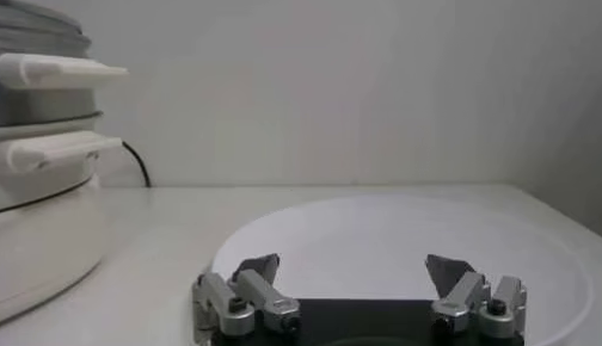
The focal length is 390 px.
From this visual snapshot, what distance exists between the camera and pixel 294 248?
1.352 ft

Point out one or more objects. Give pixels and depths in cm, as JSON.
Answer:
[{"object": "bare white plate", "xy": [403, 247], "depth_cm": 42.0}, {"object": "steamer", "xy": [8, 223], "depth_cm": 30.5}]

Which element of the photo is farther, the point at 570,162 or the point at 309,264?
the point at 570,162

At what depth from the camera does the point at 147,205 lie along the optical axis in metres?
0.61

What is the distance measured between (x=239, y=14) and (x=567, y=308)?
1.917 feet

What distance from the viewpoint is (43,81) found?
0.29 metres

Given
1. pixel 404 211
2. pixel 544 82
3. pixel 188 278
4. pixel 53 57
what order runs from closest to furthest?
pixel 53 57 < pixel 188 278 < pixel 404 211 < pixel 544 82

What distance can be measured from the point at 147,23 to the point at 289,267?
49.2 cm

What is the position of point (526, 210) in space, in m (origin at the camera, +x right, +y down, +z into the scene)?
(0.319, 0.053, 0.525)

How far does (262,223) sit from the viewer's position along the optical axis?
0.43 meters

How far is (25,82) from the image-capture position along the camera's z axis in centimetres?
28.8

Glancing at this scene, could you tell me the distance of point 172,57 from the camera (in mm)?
659

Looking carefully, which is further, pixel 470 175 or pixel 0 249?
pixel 470 175

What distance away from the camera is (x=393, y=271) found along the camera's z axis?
36.6 centimetres

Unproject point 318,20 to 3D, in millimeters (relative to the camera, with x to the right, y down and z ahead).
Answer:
(29, -244, 624)

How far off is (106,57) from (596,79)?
824 mm

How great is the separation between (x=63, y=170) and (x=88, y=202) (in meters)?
0.05

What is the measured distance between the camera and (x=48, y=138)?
0.31 metres
